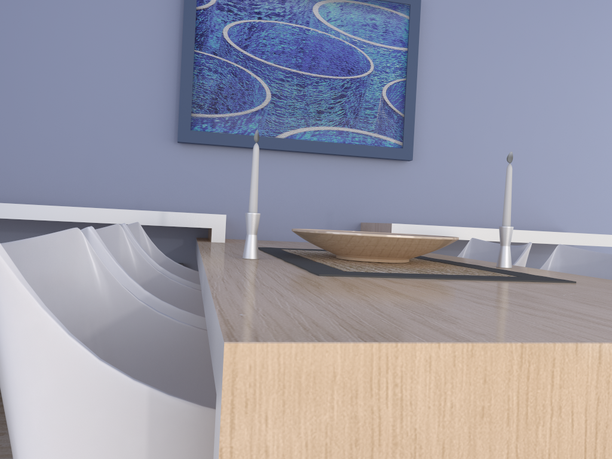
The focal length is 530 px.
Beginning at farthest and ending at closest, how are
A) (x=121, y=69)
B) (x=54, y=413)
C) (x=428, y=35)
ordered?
(x=428, y=35) → (x=121, y=69) → (x=54, y=413)

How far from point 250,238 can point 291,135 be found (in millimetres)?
1442

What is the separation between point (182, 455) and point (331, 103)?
240 cm

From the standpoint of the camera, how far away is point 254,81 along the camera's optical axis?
2.71m

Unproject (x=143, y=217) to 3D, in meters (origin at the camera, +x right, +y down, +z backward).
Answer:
(-0.68, -0.05, -2.23)

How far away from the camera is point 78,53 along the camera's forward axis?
8.50 ft

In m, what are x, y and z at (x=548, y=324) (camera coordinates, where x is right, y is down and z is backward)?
(0.28, 0.11, -0.62)

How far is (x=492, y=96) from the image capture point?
10.1 ft

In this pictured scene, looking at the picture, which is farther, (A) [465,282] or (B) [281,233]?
(B) [281,233]

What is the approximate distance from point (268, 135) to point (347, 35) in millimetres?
685

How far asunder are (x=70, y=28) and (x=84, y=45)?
0.32 ft

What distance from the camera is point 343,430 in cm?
47

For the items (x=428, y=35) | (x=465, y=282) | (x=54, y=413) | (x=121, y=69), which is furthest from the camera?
(x=428, y=35)

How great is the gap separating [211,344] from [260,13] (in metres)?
2.41

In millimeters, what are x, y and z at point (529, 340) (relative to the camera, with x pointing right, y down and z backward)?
(218, 108, -518)

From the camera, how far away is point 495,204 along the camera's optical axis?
10.1 ft

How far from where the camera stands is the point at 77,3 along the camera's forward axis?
8.48 ft

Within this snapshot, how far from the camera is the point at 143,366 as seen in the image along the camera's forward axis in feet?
3.32

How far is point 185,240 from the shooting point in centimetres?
272

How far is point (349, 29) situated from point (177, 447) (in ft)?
8.52

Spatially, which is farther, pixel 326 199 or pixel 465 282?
pixel 326 199

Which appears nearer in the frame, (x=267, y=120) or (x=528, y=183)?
(x=267, y=120)

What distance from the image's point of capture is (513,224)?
3116 mm
